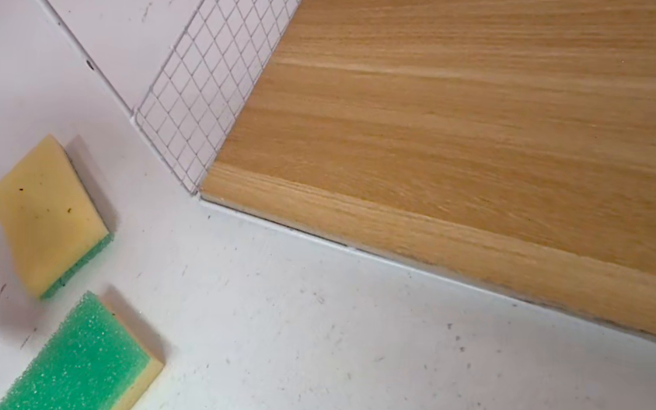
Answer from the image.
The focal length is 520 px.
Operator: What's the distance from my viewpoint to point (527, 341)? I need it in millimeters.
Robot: 252mm.
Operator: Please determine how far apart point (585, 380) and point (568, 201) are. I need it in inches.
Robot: 2.9in.
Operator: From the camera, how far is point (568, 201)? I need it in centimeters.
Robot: 26.7cm.
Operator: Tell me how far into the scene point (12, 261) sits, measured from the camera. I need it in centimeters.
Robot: 36.4cm.
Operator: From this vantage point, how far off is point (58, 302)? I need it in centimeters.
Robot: 33.3cm.
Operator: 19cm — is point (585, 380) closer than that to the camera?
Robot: No.
